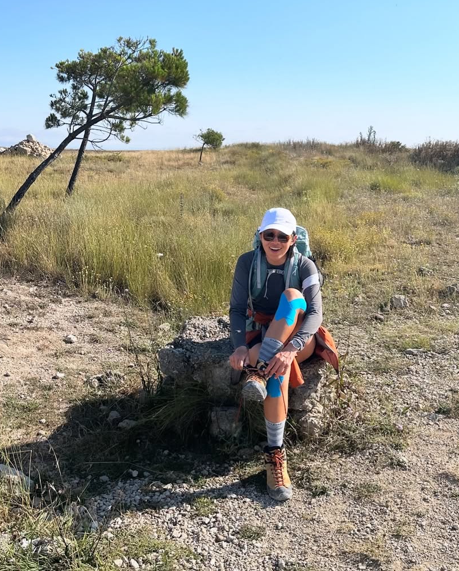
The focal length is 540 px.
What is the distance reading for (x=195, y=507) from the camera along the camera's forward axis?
2.78 m

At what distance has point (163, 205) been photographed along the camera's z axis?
32.8 ft

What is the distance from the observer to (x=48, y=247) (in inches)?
265

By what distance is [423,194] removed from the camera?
40.2 feet

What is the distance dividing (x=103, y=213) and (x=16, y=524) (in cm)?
611

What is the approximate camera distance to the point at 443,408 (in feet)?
12.0

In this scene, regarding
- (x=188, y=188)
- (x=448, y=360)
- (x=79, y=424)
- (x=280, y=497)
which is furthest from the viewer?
(x=188, y=188)

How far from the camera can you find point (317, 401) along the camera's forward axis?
132 inches

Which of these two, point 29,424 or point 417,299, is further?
point 417,299

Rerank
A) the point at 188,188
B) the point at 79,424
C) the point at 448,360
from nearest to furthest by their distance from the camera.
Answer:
the point at 79,424
the point at 448,360
the point at 188,188

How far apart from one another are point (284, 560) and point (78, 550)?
34.8 inches

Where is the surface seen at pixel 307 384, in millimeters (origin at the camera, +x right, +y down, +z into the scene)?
(475, 605, 3309)

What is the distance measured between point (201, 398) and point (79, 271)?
3.50 m

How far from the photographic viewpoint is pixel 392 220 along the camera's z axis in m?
9.43

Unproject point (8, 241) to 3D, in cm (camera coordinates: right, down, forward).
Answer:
(-299, -60, 744)

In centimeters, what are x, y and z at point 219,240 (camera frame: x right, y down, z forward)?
(-12, -56, 674)

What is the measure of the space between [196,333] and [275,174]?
13.6 metres

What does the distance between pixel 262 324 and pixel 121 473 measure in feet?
3.75

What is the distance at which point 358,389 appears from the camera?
3731mm

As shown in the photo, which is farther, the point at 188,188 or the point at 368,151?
the point at 368,151

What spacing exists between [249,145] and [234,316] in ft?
95.1

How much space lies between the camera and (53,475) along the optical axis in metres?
3.01

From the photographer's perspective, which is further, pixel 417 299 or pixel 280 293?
pixel 417 299
